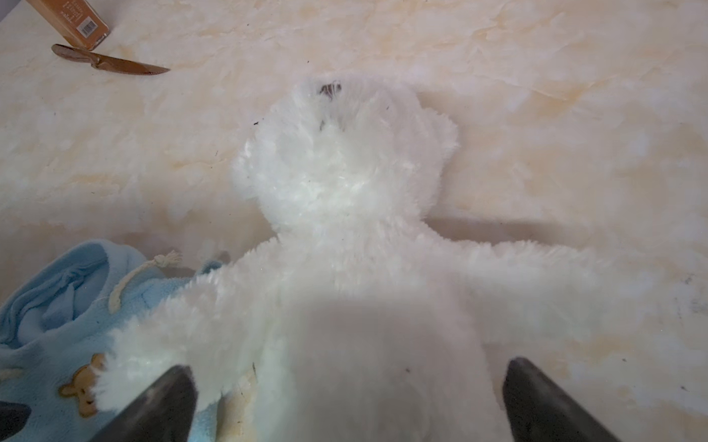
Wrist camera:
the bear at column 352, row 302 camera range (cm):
16.5
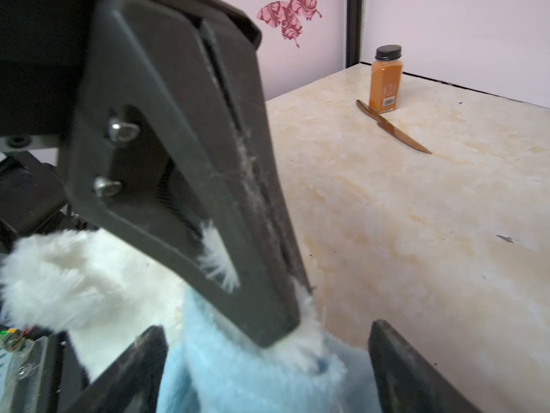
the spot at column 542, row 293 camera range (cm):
24.4
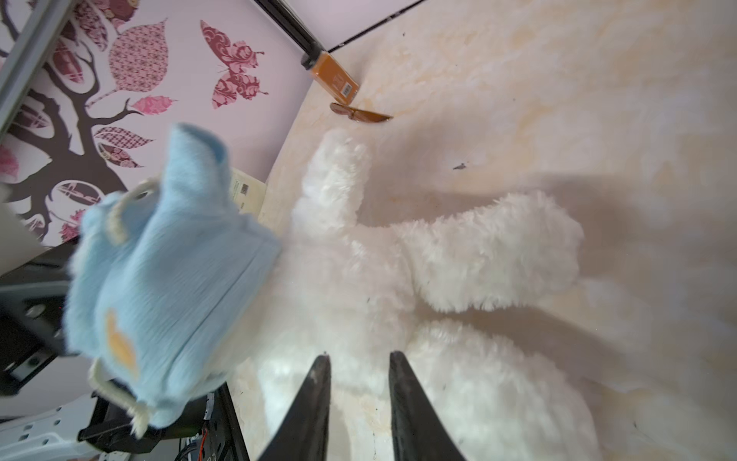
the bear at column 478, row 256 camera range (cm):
15.4
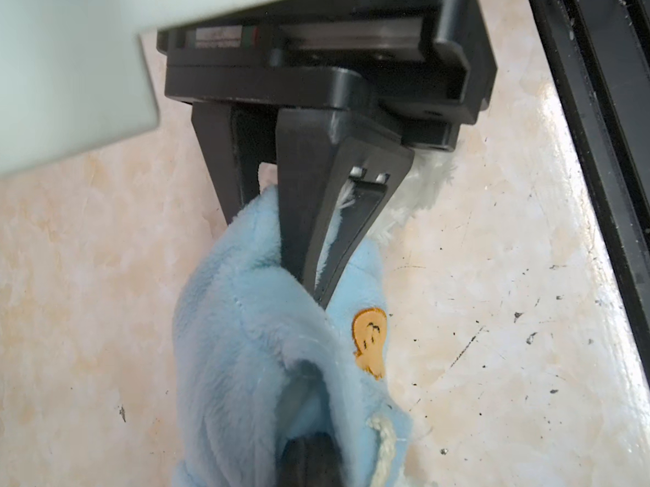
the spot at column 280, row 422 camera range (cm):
8.4
